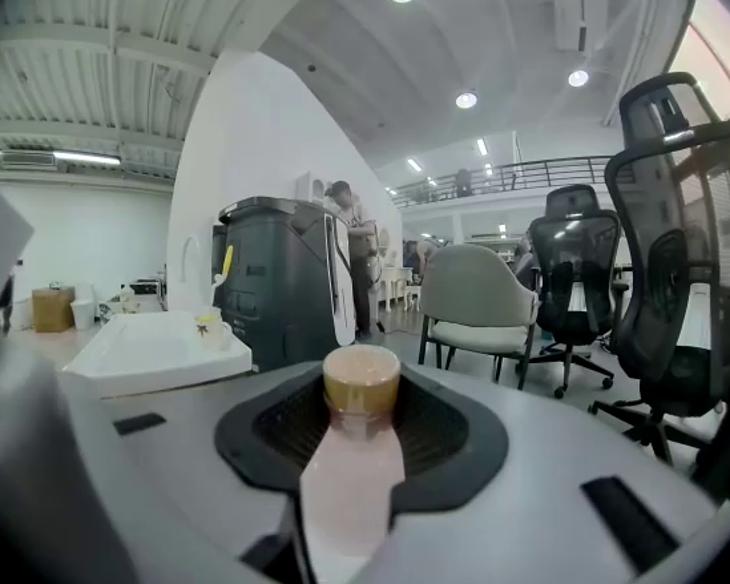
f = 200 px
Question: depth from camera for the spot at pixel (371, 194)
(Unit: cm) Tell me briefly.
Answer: The spot at pixel (371, 194) has a depth from the camera of 333.3 cm.

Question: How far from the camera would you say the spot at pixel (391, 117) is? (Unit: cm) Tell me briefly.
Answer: From where the picture was taken, the spot at pixel (391, 117) is about 443.4 cm away.

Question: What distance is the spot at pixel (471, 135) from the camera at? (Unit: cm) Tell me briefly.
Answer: The spot at pixel (471, 135) is at a depth of 390.7 cm.

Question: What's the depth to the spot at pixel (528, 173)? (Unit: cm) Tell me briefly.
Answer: The distance between the lens and the spot at pixel (528, 173) is 362.5 cm.

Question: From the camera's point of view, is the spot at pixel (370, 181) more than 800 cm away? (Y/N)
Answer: N

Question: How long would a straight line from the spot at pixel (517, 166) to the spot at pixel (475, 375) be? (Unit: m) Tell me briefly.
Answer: The spot at pixel (517, 166) and the spot at pixel (475, 375) are 5.502 m apart.

